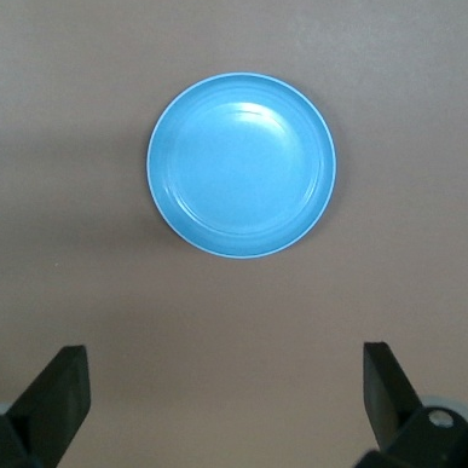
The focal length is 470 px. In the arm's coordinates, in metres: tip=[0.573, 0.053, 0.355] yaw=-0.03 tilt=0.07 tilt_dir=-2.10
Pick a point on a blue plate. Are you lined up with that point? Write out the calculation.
Blue plate: pixel (243, 154)
Spot straight below the gripper: (255, 177)
Gap right in the picture ≈ -0.013 m
Gap up in the picture ≈ 0.025 m
Picture right, in the arm's axes = (cos(yaw), sin(yaw)) = (cos(-0.03), sin(-0.03)) = (1.000, -0.030)
Picture up, in the arm's axes = (-sin(yaw), cos(yaw)) = (0.030, 1.000)
Move = gap right × picture right + gap up × picture up = -0.013 × (1.000, -0.030) + 0.025 × (0.030, 1.000) = (-0.012, 0.025) m
Goal = tip + move = (0.573, 0.053) + (-0.012, 0.025) = (0.561, 0.078) m
Length of the move = √((-0.012)² + 0.025²) = 0.028 m
Lined up (within 0.02 m)? 0.028 ≥ 0.02, so no
